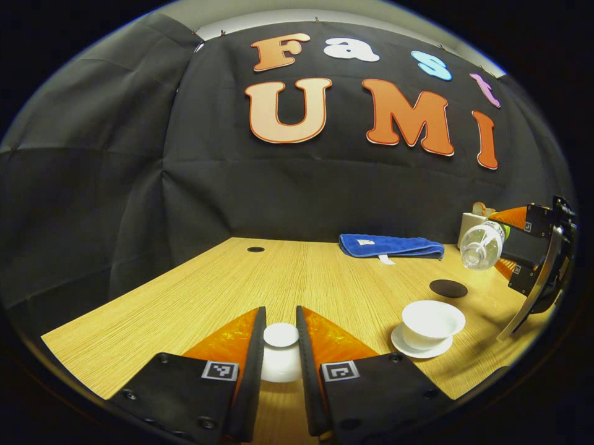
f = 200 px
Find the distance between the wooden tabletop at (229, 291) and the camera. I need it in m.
0.328
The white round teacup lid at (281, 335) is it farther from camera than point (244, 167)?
nope
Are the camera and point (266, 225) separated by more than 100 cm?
nope
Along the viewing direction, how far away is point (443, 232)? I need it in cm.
64.3
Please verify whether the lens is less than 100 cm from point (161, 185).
yep
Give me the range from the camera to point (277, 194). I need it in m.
0.714
